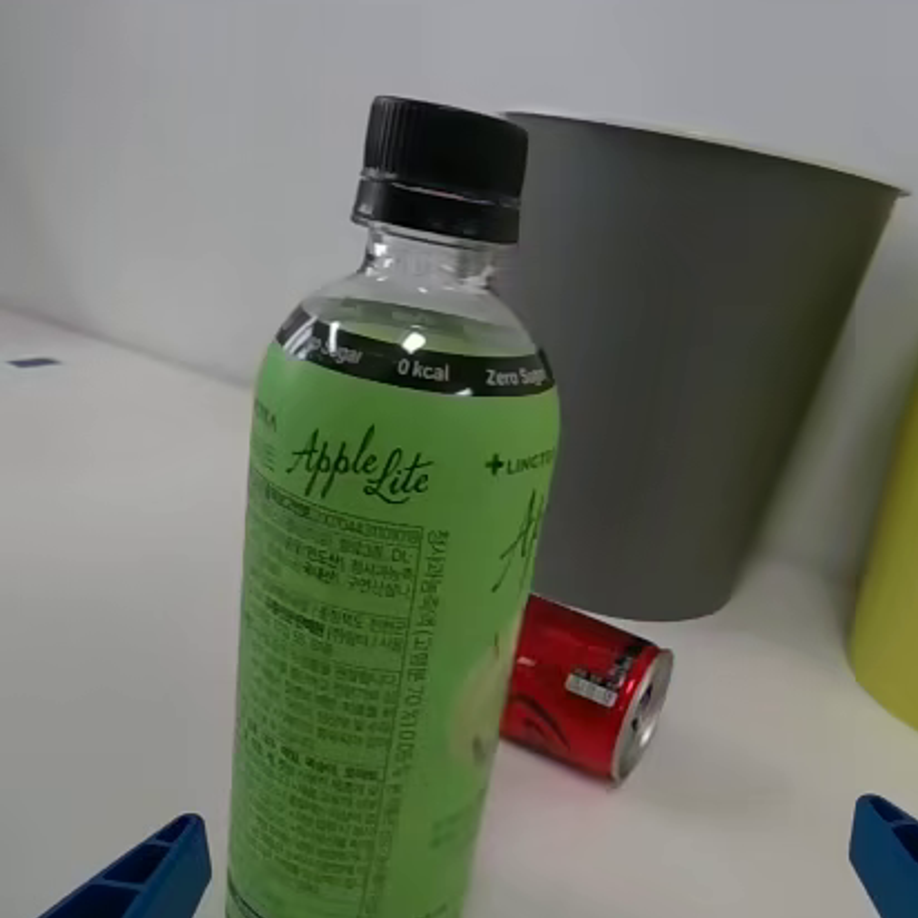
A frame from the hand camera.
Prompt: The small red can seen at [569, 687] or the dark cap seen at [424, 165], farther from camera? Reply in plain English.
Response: The small red can is the farther one.

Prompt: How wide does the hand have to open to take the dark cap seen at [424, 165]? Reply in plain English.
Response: About 2.0 cm.

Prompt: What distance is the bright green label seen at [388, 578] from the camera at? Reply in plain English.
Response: It's about 16.5 cm away.

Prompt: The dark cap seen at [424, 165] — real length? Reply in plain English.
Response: About 2.9 cm, I think.

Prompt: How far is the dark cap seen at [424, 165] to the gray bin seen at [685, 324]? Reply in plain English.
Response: Best guess: 25.1 cm.

